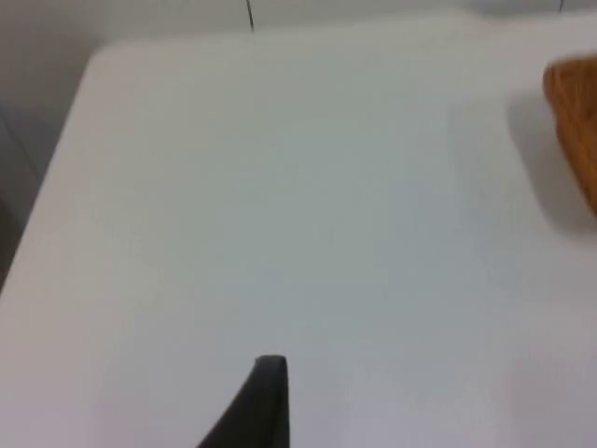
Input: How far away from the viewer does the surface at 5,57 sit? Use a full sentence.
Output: Relative to the camera, the surface at 5,57 sits at a depth of 77.8 centimeters.
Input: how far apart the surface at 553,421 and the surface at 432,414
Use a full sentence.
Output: The straight-line distance between the surface at 553,421 and the surface at 432,414 is 8.2 centimeters.
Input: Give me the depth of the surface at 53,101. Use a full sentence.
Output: The surface at 53,101 has a depth from the camera of 83.3 centimeters.
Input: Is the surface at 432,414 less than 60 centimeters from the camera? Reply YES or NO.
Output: YES
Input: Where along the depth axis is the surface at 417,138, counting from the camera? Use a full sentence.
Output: The z-distance from the camera to the surface at 417,138 is 61.3 centimeters.
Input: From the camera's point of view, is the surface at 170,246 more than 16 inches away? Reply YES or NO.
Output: YES
